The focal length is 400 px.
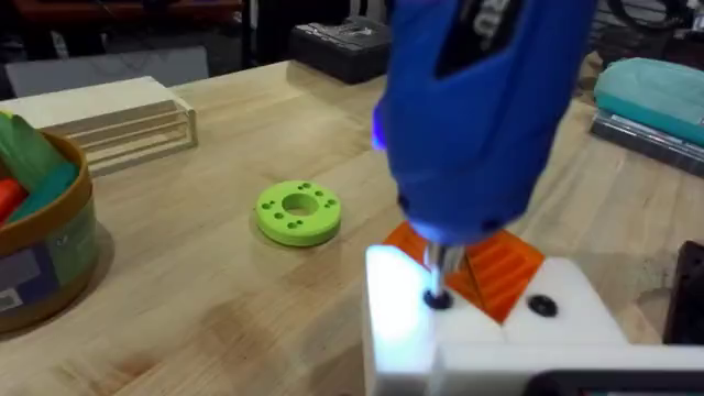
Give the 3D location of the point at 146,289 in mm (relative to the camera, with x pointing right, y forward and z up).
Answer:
(-167, 331, -72)

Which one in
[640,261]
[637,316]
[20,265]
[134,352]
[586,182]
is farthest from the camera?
[586,182]

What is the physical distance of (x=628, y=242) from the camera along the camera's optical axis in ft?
1.58

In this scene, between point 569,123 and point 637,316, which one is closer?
point 637,316

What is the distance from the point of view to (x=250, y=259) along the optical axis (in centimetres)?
37.4

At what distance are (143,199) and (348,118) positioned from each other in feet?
1.09

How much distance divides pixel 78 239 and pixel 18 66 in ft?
4.30

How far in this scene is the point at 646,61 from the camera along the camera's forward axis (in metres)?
0.69

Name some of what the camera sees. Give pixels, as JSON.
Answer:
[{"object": "green ring-shaped disc", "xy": [297, 211]}, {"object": "holder", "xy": [402, 314]}]

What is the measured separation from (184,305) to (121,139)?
236mm

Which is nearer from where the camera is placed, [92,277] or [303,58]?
[92,277]

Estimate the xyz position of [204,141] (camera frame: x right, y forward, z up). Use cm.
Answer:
(-18.8, 52.0, 7.9)

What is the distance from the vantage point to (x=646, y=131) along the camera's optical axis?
0.67 metres

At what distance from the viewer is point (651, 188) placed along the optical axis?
1.943 ft

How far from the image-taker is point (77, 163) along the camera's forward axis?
0.31 meters

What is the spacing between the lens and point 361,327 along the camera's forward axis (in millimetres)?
332

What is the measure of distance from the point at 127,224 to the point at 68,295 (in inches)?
3.87

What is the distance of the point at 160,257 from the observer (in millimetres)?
359
